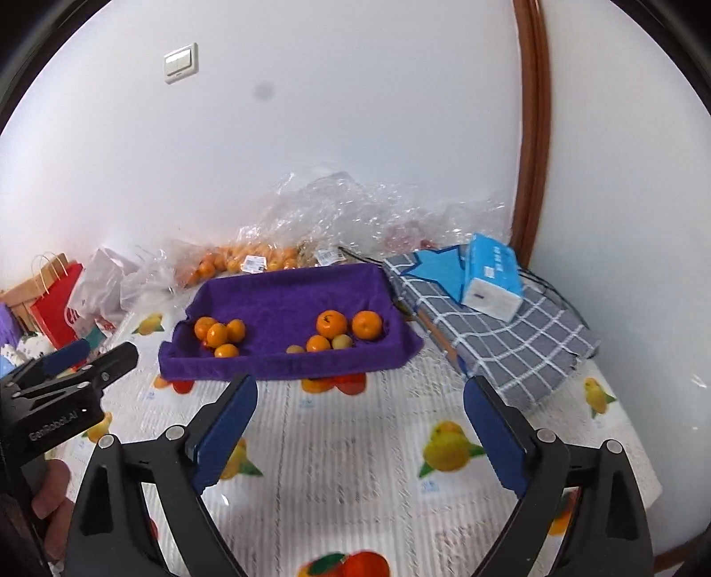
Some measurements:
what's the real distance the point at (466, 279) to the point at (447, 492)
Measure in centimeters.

31.4

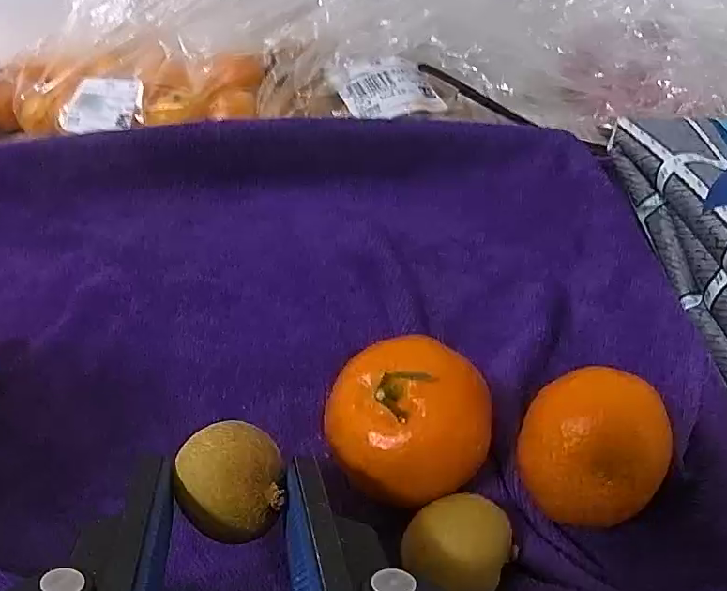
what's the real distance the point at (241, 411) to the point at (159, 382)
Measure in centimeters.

3.0

